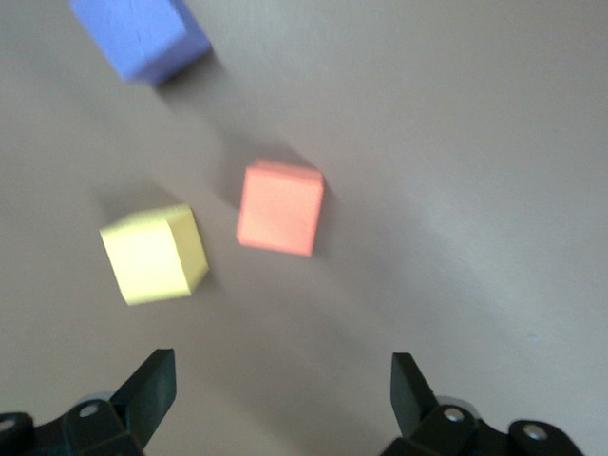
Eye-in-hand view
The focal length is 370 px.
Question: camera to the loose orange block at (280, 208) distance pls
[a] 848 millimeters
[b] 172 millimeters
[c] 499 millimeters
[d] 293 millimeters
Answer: d

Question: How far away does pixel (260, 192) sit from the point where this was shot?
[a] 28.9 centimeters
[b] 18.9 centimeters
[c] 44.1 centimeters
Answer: a

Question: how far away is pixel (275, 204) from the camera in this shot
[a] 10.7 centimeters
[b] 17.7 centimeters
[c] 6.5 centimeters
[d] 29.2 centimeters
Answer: d

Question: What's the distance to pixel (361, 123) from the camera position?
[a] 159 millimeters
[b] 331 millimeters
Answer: b

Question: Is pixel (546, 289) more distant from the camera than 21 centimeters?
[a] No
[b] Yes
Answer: b

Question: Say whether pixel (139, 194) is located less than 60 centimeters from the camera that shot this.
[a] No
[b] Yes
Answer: b

